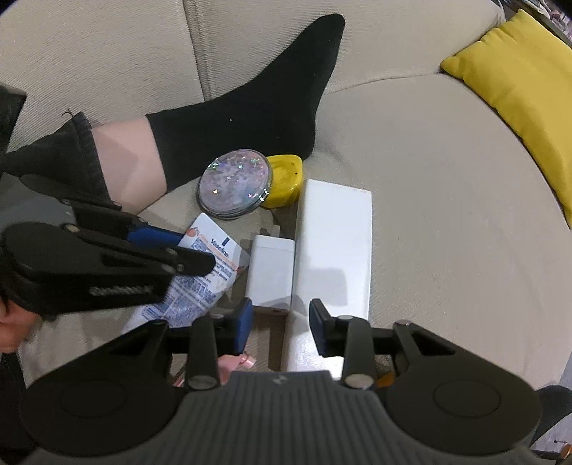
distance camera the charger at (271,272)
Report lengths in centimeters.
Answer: 19.2 centimeters
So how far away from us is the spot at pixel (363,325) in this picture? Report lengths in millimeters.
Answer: 90 millimeters
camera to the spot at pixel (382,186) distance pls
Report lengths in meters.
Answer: 0.264 meters
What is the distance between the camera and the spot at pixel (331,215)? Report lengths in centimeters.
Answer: 20.8 centimeters
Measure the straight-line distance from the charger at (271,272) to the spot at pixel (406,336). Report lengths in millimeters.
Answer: 125 millimeters
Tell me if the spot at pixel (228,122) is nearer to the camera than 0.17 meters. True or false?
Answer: false
